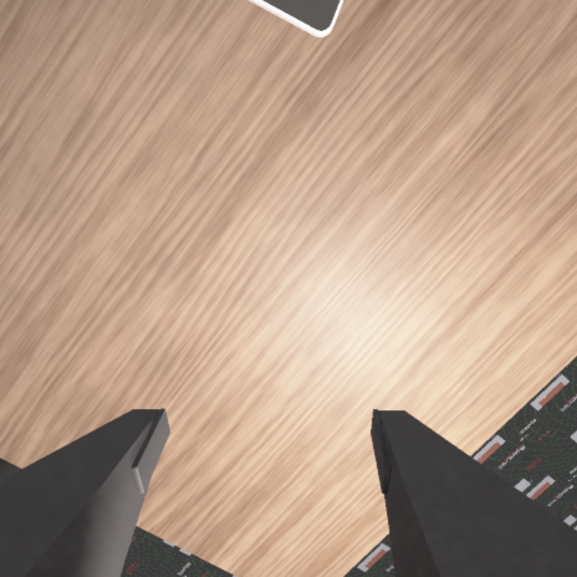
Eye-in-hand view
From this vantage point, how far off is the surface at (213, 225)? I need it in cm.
32.5 cm
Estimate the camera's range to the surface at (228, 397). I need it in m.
0.370 m
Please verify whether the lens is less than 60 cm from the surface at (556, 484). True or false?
false
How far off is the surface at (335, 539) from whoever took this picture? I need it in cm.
42.5 cm
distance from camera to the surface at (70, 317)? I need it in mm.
343 mm
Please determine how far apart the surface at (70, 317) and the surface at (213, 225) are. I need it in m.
0.152 m
